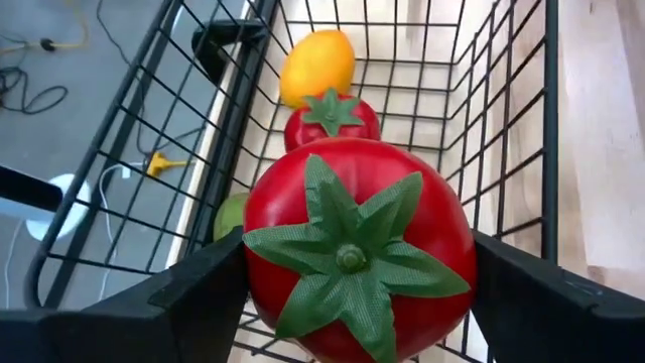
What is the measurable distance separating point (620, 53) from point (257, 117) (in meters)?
0.309

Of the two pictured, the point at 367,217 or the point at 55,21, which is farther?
the point at 55,21

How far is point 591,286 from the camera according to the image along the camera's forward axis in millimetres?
66

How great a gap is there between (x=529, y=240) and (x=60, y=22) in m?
2.590

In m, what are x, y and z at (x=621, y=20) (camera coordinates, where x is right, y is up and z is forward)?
(0.248, 0.137, 0.272)

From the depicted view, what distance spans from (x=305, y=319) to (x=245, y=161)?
233mm

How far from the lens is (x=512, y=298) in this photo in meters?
0.076

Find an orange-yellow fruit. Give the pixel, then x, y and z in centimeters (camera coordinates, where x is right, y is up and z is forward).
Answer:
(317,62), at (-0.6, 9.4, 25.0)

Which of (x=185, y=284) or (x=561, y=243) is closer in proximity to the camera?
(x=185, y=284)

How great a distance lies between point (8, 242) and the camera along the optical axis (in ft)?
4.525

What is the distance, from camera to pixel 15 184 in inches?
49.09

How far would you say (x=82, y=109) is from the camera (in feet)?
5.285

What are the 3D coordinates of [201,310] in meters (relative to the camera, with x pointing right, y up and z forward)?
(-0.027, -0.027, 0.070)

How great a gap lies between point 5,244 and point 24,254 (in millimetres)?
124

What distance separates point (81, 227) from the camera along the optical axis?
1.348 metres

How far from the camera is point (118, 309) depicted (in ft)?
0.187

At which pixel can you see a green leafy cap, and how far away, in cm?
(359,247), 7.7 cm

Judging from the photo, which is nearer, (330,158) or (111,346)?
(111,346)

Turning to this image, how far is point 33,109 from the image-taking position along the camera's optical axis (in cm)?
168.5
